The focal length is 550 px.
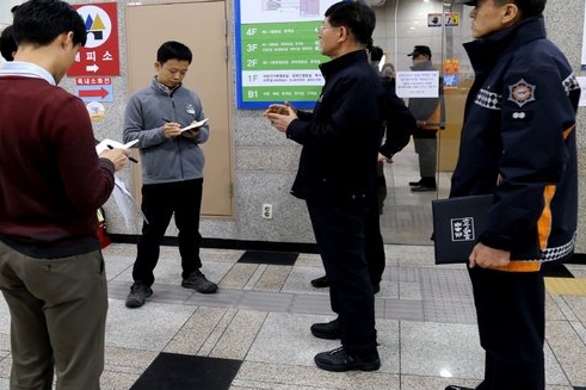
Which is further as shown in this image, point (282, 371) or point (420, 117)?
point (420, 117)

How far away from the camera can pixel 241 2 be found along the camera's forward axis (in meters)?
4.13

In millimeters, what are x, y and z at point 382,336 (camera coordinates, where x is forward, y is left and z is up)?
(3005, -481, -766)

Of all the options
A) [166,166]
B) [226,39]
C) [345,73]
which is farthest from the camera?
[226,39]

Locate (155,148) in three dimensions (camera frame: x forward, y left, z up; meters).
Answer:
(3.30, 0.84, 0.29)

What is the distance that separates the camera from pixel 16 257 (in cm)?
159

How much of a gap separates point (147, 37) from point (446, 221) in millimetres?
3278

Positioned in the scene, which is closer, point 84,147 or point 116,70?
point 84,147

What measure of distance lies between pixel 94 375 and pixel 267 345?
129 cm

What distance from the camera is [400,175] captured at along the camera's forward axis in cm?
461

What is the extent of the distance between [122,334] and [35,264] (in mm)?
1554

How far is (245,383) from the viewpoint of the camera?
2.53m

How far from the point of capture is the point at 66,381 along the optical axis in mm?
1680

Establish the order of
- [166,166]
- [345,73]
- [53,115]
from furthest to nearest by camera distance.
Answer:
[166,166] > [345,73] > [53,115]

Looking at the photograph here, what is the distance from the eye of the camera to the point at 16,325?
5.66 ft

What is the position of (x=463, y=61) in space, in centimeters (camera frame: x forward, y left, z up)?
(429, -133, 104)

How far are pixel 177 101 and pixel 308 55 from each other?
1.22m

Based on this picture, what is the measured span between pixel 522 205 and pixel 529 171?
10 centimetres

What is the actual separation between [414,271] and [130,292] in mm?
1995

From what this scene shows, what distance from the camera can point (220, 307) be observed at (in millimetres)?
3397

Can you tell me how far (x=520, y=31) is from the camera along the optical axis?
1.79 meters

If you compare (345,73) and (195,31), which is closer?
(345,73)

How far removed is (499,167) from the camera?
1.72 m
